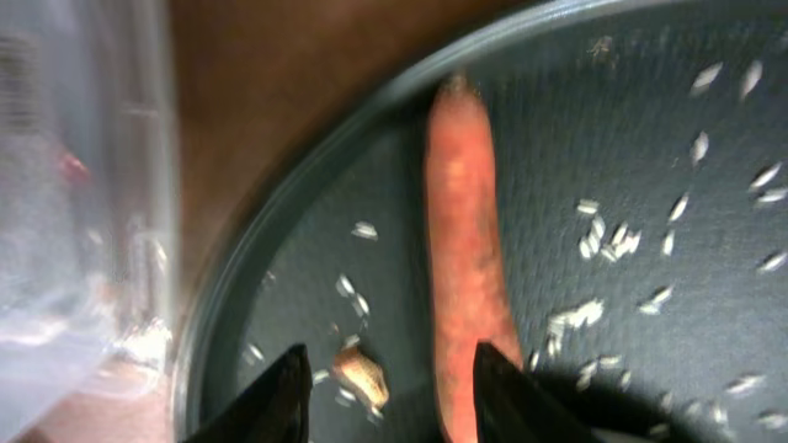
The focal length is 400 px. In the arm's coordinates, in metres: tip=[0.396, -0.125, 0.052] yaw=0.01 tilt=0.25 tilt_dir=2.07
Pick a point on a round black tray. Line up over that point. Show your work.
Round black tray: pixel (584, 68)
Going straight down, the gripper lands at: (410, 280)
Offset right in the picture ≈ 0.053 m
Offset up in the picture ≈ 0.073 m
Picture right, in the arm's axes = (cos(yaw), sin(yaw)) = (cos(0.01), sin(0.01)) = (1.000, 0.010)
Picture up, in the arm's axes = (-sin(yaw), cos(yaw)) = (-0.010, 1.000)
Move = offset right × picture right + offset up × picture up = 0.053 × (1.000, 0.010) + 0.073 × (-0.010, 1.000) = (0.052, 0.074) m
New position = tip + move = (0.396, -0.125) + (0.052, 0.074) = (0.448, -0.051) m
Length of the move = √(0.052² + 0.074²) = 0.090 m
Lined up before moving (within 0.02 m)? 0.090 ≥ 0.02, so no
